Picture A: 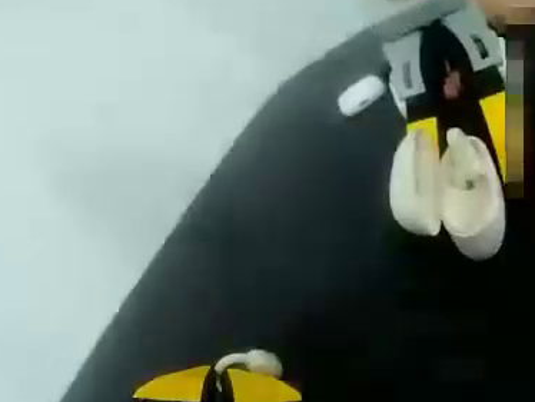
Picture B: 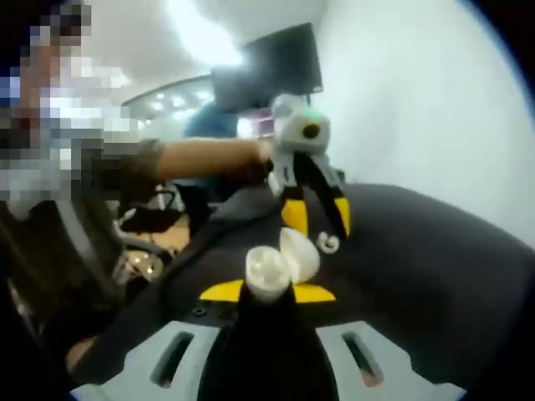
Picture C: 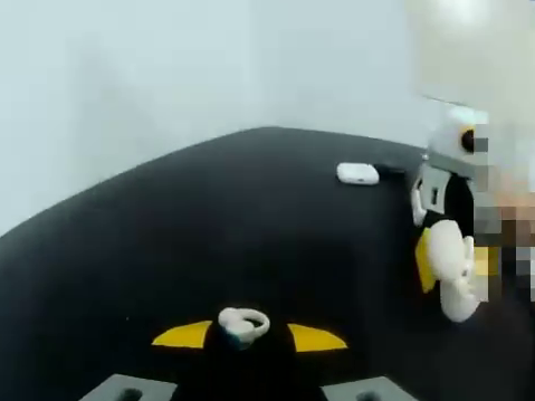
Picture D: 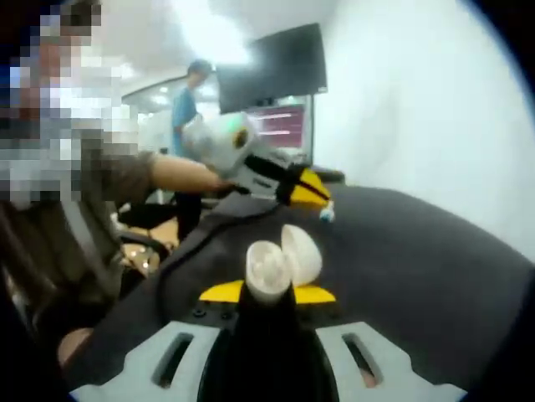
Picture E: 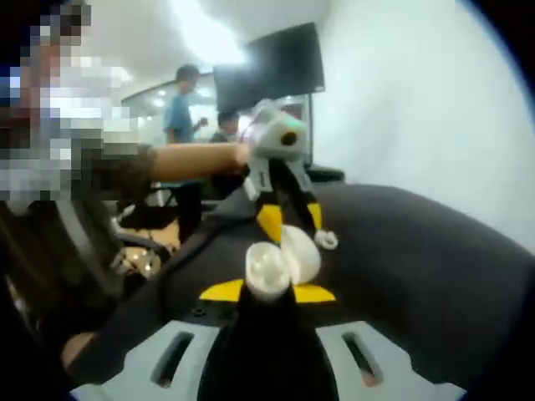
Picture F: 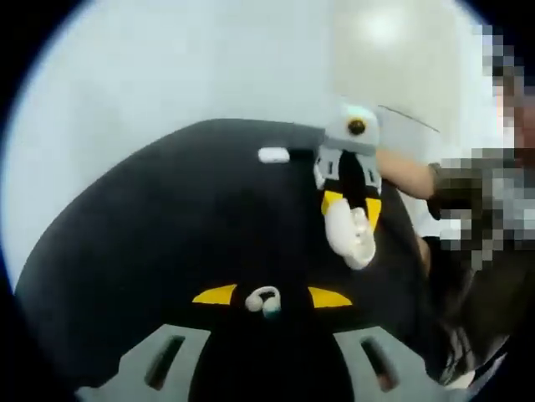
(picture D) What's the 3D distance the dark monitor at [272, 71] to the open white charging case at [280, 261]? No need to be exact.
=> About 33 inches.
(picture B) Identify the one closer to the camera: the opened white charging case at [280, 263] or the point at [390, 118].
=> I'd say the opened white charging case at [280, 263].
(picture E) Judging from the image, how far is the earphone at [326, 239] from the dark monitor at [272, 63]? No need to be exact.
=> My estimate is 31 inches.
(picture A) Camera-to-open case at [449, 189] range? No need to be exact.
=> It's about 5 inches away.
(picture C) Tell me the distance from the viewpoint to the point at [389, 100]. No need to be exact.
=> Depth: 22 inches.
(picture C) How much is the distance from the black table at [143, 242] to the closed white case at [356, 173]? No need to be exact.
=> Best guess: 11 inches.
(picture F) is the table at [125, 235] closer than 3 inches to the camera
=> No
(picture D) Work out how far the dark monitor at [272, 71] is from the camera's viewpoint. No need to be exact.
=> It's about 26 inches away.
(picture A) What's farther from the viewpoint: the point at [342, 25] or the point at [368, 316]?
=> The point at [342, 25], it's more distant.
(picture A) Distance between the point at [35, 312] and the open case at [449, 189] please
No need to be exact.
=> roughly 26 inches
